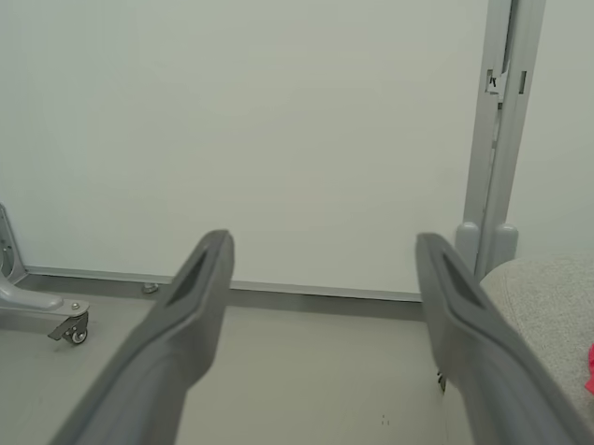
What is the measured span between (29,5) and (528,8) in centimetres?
83.1

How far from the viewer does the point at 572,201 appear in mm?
762

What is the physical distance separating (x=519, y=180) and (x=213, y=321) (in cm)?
78.4

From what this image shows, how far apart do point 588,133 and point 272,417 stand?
2.235 ft

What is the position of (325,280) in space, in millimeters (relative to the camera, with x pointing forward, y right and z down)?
(922, 58, 117)

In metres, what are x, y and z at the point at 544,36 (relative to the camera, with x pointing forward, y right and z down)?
(0.670, 0.375, -0.281)

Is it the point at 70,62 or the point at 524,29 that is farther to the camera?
the point at 70,62

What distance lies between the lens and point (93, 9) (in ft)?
2.541

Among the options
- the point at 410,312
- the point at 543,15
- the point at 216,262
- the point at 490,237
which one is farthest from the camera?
the point at 410,312

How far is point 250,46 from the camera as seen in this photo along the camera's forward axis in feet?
2.481

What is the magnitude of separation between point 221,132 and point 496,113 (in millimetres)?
473

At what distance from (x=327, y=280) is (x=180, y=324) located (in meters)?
0.847

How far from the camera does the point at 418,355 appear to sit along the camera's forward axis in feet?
2.791

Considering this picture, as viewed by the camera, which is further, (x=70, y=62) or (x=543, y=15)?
(x=70, y=62)

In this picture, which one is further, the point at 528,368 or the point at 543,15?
the point at 543,15

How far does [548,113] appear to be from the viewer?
0.712 metres

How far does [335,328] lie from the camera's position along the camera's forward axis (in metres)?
0.935

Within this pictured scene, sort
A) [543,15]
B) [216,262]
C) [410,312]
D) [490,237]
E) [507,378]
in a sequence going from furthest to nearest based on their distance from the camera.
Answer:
[410,312]
[490,237]
[543,15]
[216,262]
[507,378]

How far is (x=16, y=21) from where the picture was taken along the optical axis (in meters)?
0.807

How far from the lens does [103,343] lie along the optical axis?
3.041 feet

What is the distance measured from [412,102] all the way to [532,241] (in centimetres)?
33.1

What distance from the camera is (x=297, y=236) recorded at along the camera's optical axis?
2.926 feet

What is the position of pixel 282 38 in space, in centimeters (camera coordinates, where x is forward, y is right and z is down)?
(74.2, -2.4, -30.2)
